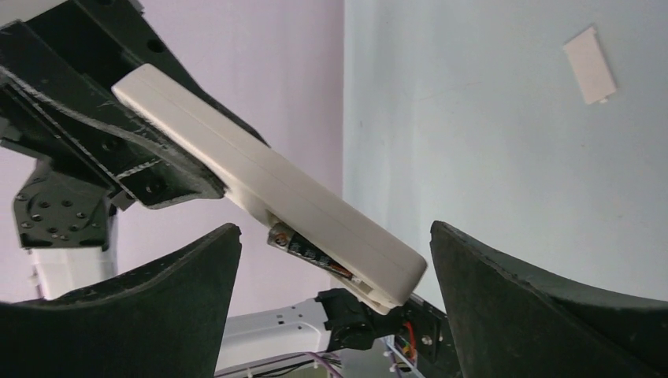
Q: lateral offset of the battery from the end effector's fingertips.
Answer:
19 mm left
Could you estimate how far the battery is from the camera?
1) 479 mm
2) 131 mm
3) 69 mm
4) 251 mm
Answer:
2
